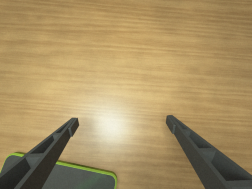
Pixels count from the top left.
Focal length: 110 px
How far does the camera sit from point (68, 72)? No need to be exact.
Around 7 inches.
how far away is point (85, 54) from the camera in this shot
No need to be exact.
About 7 inches from the camera.
Point (71, 23) — depth? No need to be exact.
7 inches from the camera.
How far into the scene is point (11, 45), counting from the camera? No need to be exact.
7 inches.
From where this photo was taken, how far away is point (202, 56)? No need to be exact.
The depth is 7 inches.
